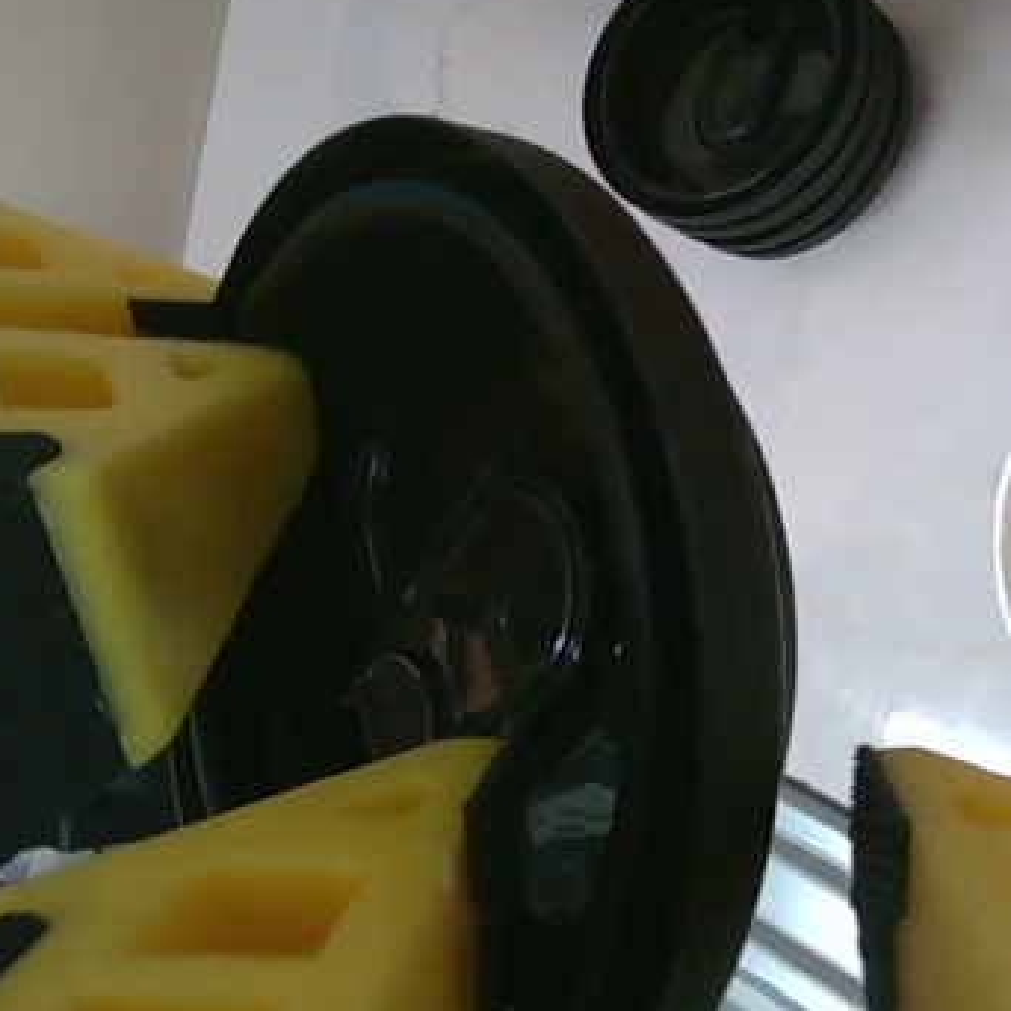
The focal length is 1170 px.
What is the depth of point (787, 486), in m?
0.375
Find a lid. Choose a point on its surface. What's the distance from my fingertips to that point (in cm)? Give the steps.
Where the fingertips would meet: pixel (690, 796), depth ≈ 9.4 cm
Lid: pixel (749, 78), depth ≈ 34.7 cm
Ahead = object depth - fingertip depth = 34.7 - 9.4 = 25.3 cm
Right of the fingertips ≈ 2.1 cm
Down from the fingertips ≈ -12.4 cm
Straight-line distance = sqrt(ahead^2 + right^2 + down^2) = sqrt(25.3^2 + 2.1^2 + (-12.4)^2) = 28.3 cm
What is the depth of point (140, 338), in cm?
11.6
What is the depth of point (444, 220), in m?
0.103
